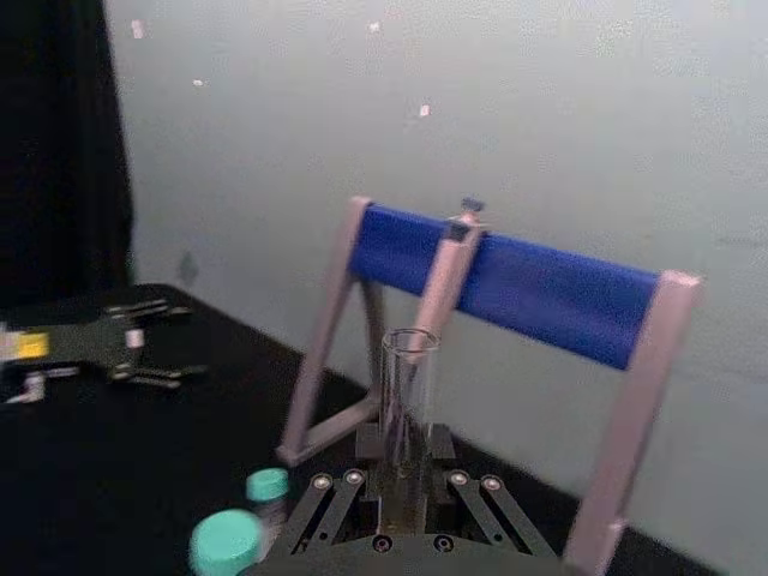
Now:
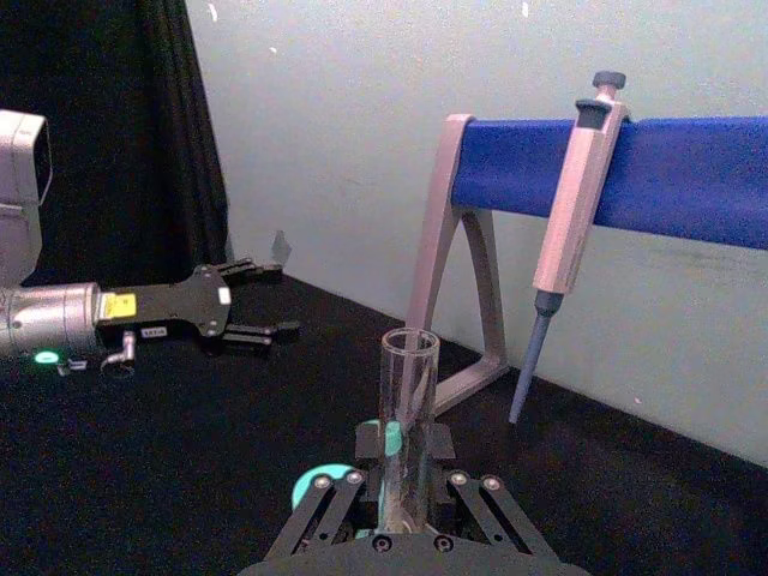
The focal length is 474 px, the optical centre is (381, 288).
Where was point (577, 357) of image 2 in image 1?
[447, 400]
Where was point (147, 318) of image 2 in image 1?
[55, 359]
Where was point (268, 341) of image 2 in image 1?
[176, 384]
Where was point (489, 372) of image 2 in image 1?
[373, 409]
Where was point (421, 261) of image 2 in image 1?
[320, 317]
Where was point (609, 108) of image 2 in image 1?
[471, 228]
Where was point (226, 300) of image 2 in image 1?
[136, 343]
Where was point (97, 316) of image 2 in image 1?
[7, 355]
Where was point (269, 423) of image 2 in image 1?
[168, 453]
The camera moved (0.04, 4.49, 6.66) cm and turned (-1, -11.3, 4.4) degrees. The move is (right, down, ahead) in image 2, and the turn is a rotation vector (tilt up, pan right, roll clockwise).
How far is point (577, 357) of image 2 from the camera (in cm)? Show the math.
Same point in image 1: (447, 400)
Lens distortion: small
Without the rotation = (447, 400) rotated by (1, 11.3, -4.4) degrees = (554, 387)
Shift in y = 387 - 357 = 30 px
Pixels from centre = 387 - 288 = 99 px
Depth = (focal length * move down - pixels from centre * move ahead) / shift = (474 * 4.49 - 99 * 6.66) / 30 = (2128.26 - 659.34) / 30 = 1468.92 / 30 = 49.0 cm
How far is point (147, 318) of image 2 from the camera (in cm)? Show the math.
Same point in image 1: (55, 359)
Lens distortion: small
Without the rotation = (55, 359) rotated by (1, 11.3, -4.4) degrees = (183, 363)
Shift in y = 363 - 318 = 45 px
Pixels from centre = 363 - 288 = 75 px
Depth = (focal length * move down - pixels from centre * move ahead) / shift = (474 * 4.49 - 75 * 6.66) / 45 = (2128.26 - 499.5) / 45 = 1628.76 / 45 = 36.2 cm
